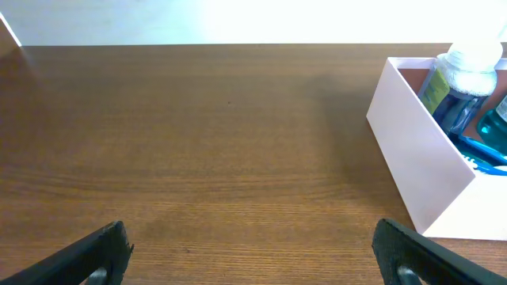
Measured along the approach axis, the fingertips are short of the teal mouthwash bottle at <492, 126> by 23.7 cm.
To center on the teal mouthwash bottle at <492, 126>, the arm must translate right.
